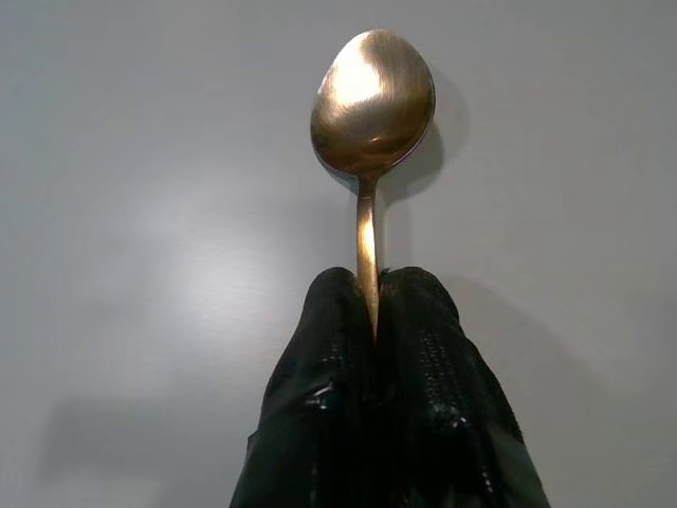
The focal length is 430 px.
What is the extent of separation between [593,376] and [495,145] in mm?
66

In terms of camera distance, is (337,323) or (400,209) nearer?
(337,323)

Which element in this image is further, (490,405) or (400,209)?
(400,209)

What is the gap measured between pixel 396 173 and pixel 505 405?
75mm

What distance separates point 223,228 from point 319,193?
0.096 feet

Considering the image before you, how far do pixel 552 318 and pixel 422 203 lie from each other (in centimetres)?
4.5

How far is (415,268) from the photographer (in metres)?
0.09

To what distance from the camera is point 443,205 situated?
0.12m

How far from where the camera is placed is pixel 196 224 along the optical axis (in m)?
0.12

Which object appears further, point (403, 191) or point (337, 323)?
point (403, 191)

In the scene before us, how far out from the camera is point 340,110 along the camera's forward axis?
0.376ft

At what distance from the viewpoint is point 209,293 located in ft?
0.38

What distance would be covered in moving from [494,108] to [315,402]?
10.4 cm

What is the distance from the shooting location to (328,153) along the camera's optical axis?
0.12m

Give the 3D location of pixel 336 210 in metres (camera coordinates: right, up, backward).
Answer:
(-0.001, 0.011, -0.116)

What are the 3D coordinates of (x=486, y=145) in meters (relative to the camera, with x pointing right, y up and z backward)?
(0.042, 0.030, -0.122)

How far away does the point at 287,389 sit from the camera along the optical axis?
6.4cm

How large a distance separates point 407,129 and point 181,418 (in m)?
0.10

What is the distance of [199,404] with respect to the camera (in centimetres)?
10.7

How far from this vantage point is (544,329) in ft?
0.35

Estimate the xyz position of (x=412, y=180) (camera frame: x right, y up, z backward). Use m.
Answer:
(0.020, 0.020, -0.118)
